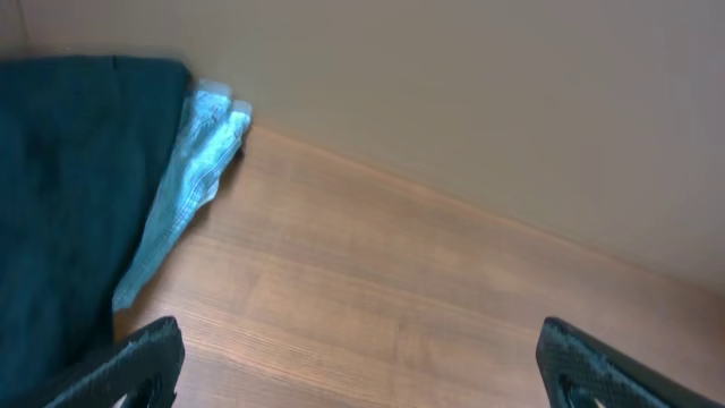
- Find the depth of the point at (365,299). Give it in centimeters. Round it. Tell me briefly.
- 42 cm or so.
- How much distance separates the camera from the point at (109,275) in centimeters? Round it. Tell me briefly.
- Around 29 cm.
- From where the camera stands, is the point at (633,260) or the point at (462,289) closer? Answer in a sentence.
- The point at (462,289) is nearer the lens.
